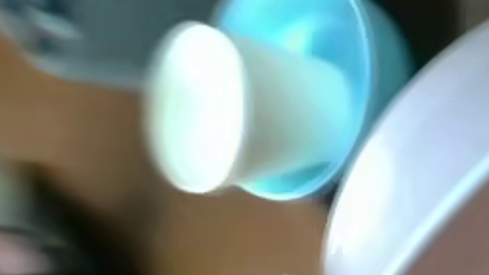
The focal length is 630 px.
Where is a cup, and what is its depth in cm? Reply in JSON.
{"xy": [245, 99], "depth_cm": 26.3}
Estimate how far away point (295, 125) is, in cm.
28.6
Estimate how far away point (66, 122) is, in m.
0.534
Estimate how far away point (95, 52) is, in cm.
38.2
